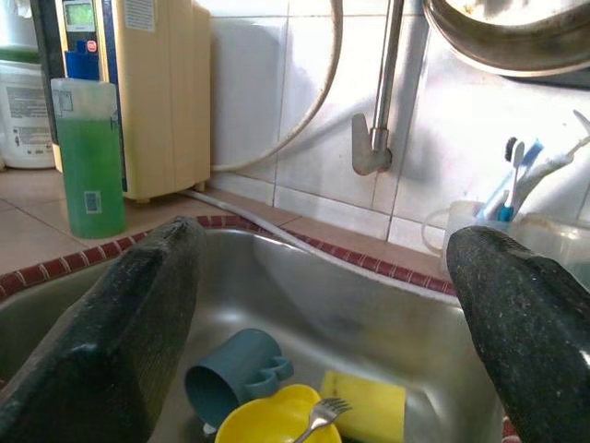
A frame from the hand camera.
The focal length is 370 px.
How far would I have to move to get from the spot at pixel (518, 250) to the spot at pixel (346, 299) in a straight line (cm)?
38.3 cm
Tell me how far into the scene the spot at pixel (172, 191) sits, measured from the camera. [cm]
54.6 cm
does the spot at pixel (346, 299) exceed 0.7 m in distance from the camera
No
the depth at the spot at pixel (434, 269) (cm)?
43.3 cm
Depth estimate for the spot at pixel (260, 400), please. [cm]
35.6 cm
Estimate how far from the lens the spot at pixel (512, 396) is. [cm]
7.2 cm
